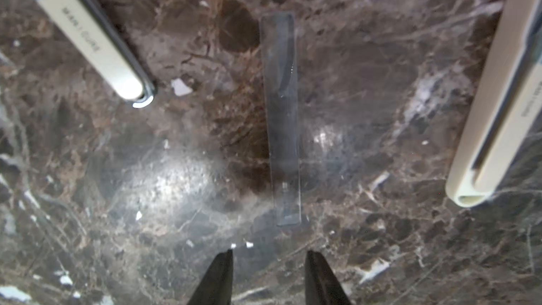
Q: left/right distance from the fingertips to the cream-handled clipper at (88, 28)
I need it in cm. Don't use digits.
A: Six centimetres to the left.
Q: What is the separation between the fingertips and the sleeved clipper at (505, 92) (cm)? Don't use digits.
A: Eleven centimetres.
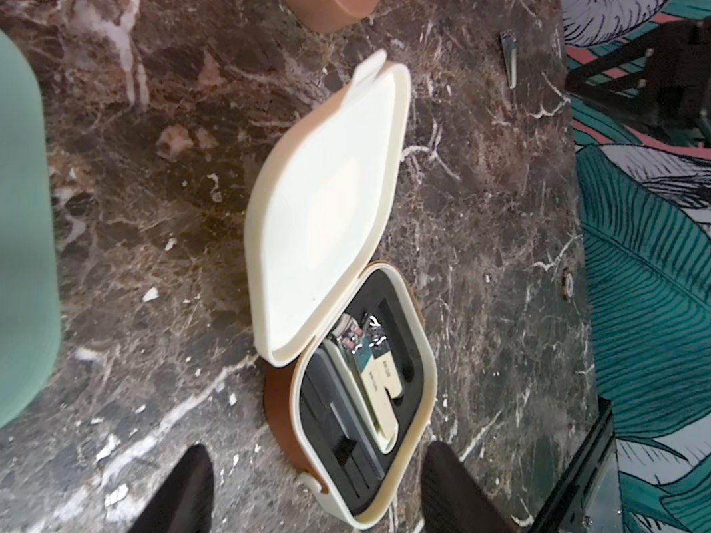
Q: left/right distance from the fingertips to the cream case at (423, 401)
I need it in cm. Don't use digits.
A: Seven centimetres to the right.
